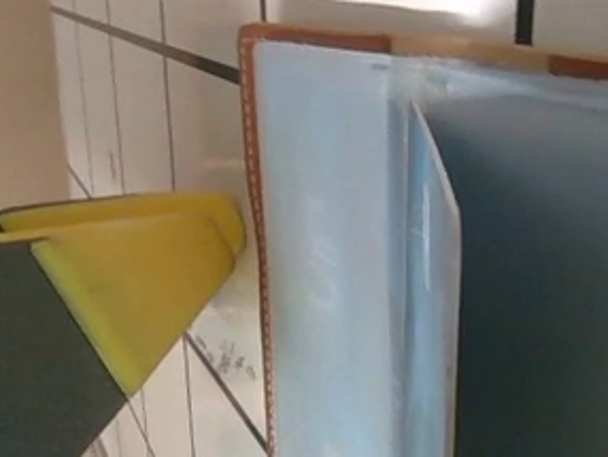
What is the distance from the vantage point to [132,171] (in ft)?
1.210

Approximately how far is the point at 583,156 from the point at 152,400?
347 millimetres

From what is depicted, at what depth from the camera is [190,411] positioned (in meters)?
0.327

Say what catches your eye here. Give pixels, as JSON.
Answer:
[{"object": "card", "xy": [443, 298]}]

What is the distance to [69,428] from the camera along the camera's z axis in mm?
173

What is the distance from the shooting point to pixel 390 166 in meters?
0.119

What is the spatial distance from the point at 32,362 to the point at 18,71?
47.9 centimetres

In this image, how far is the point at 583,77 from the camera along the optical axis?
0.084 metres

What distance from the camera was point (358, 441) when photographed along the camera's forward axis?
0.140m

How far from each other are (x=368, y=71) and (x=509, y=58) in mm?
28

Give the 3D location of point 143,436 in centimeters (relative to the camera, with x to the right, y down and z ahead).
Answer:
(-8.2, 10.8, 44.5)

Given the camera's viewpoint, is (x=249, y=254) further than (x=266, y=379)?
Yes

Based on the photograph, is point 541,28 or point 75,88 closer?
point 541,28

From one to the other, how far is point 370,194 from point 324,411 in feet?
0.159

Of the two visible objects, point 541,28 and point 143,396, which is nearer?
point 541,28

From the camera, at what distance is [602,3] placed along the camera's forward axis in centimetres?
8.9

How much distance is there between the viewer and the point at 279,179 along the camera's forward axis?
16.1 cm

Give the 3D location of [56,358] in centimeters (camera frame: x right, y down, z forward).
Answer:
(-4.8, 2.6, 17.1)
